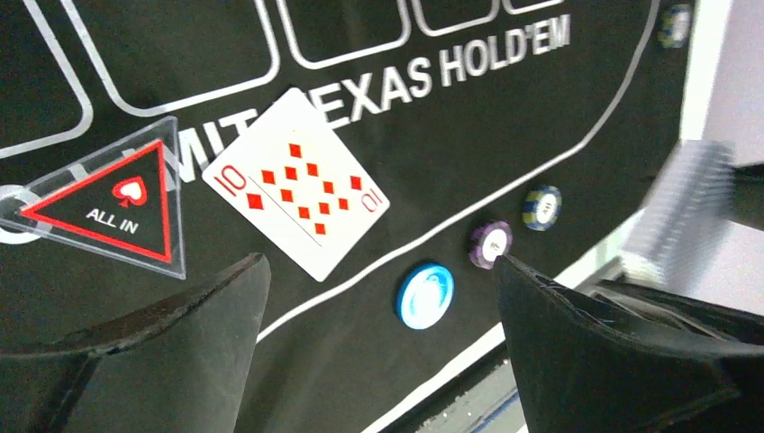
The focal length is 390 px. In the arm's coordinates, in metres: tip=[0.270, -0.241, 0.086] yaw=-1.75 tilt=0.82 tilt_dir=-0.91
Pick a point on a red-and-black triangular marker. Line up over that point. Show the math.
Red-and-black triangular marker: at (110, 207)
Where the gripper would land: (297, 215)
Offset right in the image: about -0.081 m
Offset up in the image: about 0.020 m
Image right, in the arm's axes = (cos(yaw), sin(yaw)) = (cos(-1.75), sin(-1.75)) = (-0.178, -0.984)
Image up, in the arm's axes = (-sin(yaw), cos(yaw)) = (0.984, -0.178)
Move = offset right * image right + offset up * image up = -0.081 * (-0.178, -0.984) + 0.020 * (0.984, -0.178) = (0.034, 0.076) m
Goal = tip + move = (0.270, -0.241) + (0.034, 0.076) = (0.304, -0.165) m
Distance to move = sqrt(0.034^2 + 0.076^2) = 0.083 m
Lined up before the move (within 0.02 m)? 0.083 >= 0.02, so no
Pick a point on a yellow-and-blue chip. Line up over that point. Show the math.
Yellow-and-blue chip: at (542, 205)
Where the gripper would land: (297, 215)
Offset right in the image: about 0.220 m
Offset up in the image: about -0.028 m, ignoring height (the point only appears above the landing spot because of the viewpoint)
Image right, in the arm's axes = (cos(yaw), sin(yaw)) = (cos(-1.75), sin(-1.75)) = (-0.178, -0.984)
Image up, in the arm's axes = (-sin(yaw), cos(yaw)) = (0.984, -0.178)
Move = offset right * image right + offset up * image up = 0.220 * (-0.178, -0.984) + (-0.028) * (0.984, -0.178) = (-0.067, -0.211) m
Goal = tip + move = (0.270, -0.241) + (-0.067, -0.211) = (0.203, -0.452) m
Distance to move = sqrt((-0.067)^2 + (-0.211)^2) = 0.221 m
Lined up before the move (within 0.02 m)? 0.221 >= 0.02, so no
